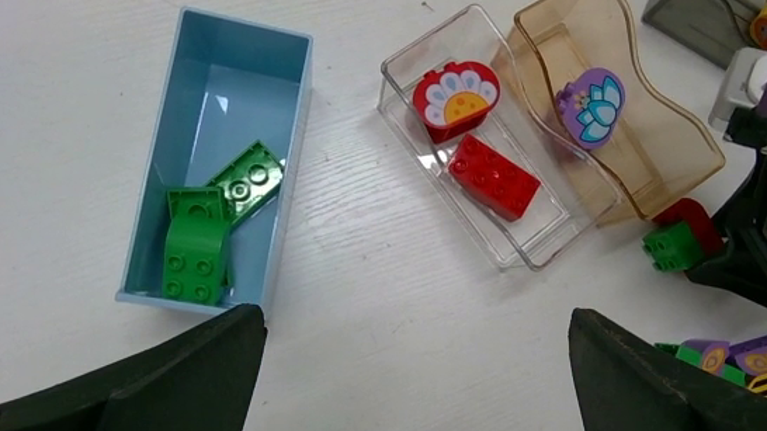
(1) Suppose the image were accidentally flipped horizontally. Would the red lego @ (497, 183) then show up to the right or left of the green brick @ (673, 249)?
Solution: Right.
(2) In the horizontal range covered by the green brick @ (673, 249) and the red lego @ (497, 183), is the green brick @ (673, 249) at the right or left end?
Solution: Right.
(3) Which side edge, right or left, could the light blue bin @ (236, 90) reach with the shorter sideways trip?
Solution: Left.
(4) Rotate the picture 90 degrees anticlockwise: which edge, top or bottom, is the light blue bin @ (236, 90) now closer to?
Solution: Bottom.
